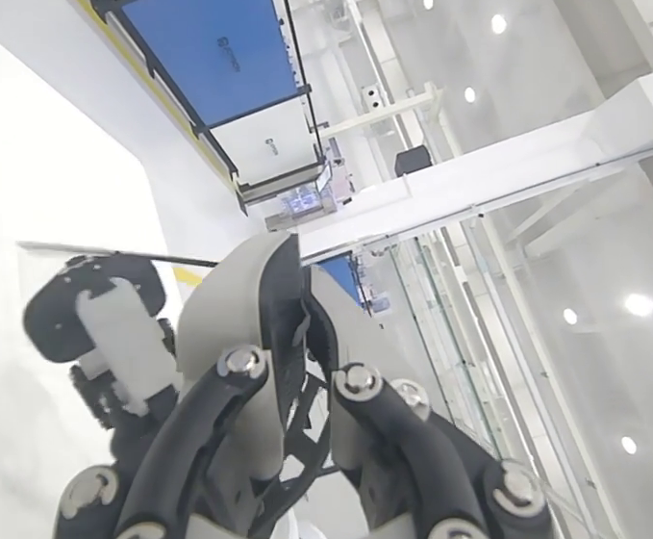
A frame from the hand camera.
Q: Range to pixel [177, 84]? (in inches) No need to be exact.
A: 80 inches
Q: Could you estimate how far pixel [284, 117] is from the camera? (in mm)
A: 2498 millimetres
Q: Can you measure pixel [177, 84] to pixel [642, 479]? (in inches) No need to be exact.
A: 182 inches
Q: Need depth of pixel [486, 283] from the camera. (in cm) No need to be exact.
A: 460 centimetres
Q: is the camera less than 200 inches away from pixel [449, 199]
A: yep
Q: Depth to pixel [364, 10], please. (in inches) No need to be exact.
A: 171 inches
